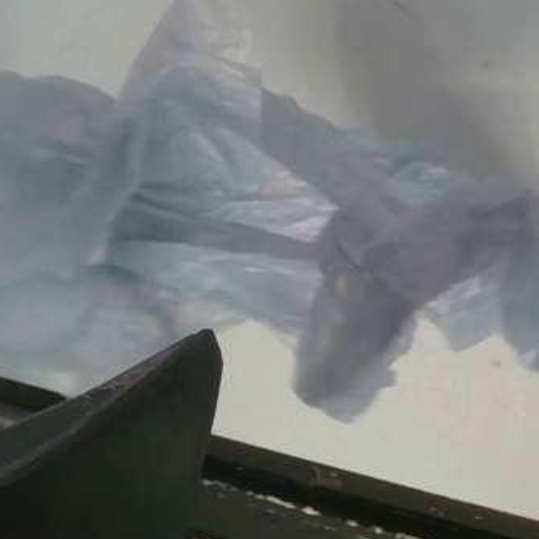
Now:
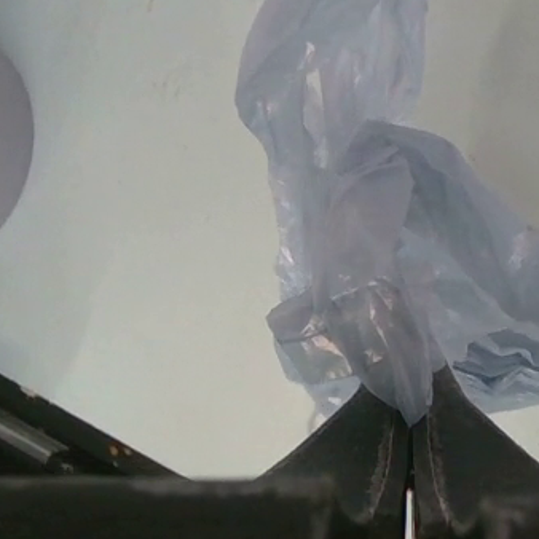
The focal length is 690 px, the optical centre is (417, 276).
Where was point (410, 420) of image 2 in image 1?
on the gripper
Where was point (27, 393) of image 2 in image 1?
[65, 396]
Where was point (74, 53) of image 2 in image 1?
out of view
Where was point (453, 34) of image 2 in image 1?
out of view
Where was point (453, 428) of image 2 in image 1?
on the gripper
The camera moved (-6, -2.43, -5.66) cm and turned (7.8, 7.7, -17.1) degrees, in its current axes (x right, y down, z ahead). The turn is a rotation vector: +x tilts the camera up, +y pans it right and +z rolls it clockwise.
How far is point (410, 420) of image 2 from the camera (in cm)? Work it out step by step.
In image 1: it moves with the camera, so can't triangulate
Depth by eye ≈ 10.1 cm
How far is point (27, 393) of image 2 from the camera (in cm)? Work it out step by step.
In image 1: (65, 396)
Lens distortion: small
With the camera's turn undone = (65, 396) rotated by (-7.8, -7.7, 17.1) degrees = (-108, 372)
Disparity in x = -108 - 27 = -135 px
Pixels from centre = -108 - 417 = -525 px
Depth = (focal length · move right - pixels from centre · move ahead) / disparity = (690 · (-6) - (-525) · (-5.66)) / (-135) = (-4140 - 2971.5) / (-135) = -7111.5 / (-135) = 52.7 cm
